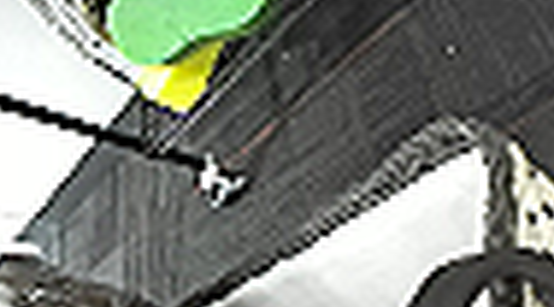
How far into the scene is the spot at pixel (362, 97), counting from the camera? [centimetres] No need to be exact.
87 cm.

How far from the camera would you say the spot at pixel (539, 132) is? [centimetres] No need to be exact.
60 cm.

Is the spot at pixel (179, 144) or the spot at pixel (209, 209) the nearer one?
The spot at pixel (209, 209).

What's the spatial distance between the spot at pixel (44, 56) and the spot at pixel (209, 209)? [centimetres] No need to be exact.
52 cm.

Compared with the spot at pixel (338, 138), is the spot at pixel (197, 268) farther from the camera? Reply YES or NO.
YES.

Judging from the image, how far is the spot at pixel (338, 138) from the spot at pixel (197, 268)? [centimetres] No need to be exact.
45 cm.

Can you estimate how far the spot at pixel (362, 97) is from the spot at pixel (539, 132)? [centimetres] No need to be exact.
32 cm.

